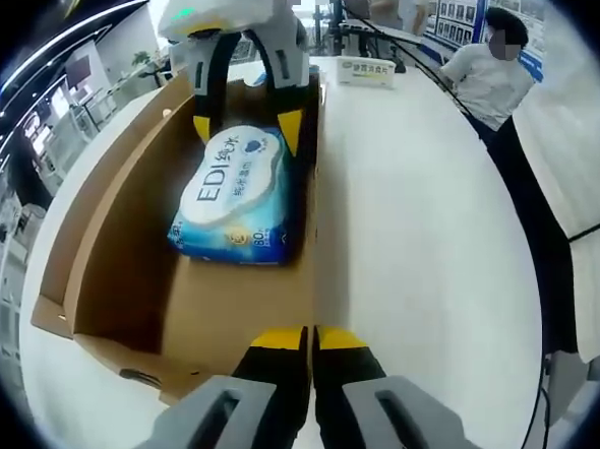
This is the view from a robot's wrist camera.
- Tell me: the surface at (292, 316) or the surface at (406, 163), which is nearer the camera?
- the surface at (292, 316)
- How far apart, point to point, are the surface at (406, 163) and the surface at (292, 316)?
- 219mm
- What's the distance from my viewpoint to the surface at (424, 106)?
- 324mm
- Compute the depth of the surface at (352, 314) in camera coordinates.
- 154mm
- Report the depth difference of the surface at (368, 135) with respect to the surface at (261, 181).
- 120mm
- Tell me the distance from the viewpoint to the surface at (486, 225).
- 182mm
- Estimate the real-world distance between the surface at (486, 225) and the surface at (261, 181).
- 250mm
